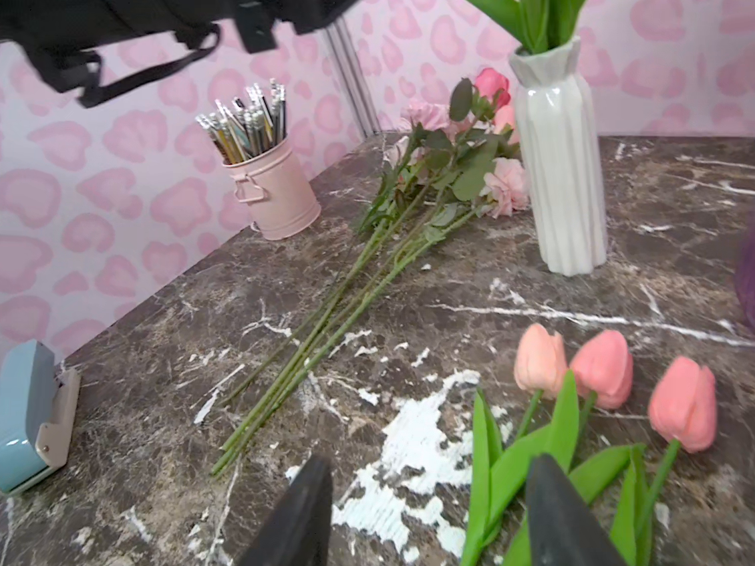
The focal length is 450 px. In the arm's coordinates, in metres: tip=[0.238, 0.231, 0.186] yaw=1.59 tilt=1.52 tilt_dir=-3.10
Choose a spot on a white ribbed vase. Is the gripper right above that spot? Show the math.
White ribbed vase: at (559, 169)
Spot straight below the gripper: below the picture
Gap right in the picture ≈ 0.081 m
Gap up in the picture ≈ 0.262 m
Picture right, in the arm's axes = (cos(yaw), sin(yaw)) = (cos(1.59), sin(1.59)) = (-0.019, 1.000)
Picture up, in the arm's axes = (-sin(yaw), cos(yaw)) = (-1.000, -0.019)
Move = gap right * picture right + gap up * picture up = 0.081 * (-0.019, 1.000) + 0.262 * (-1.000, -0.019) = (-0.264, 0.076) m
Goal = tip + move = (0.238, 0.231) + (-0.264, 0.076) = (-0.026, 0.307) m
Length of the move = sqrt((-0.264)^2 + 0.076^2) = 0.275 m
Lined up (within 0.02 m)? 0.275 >= 0.02, so no
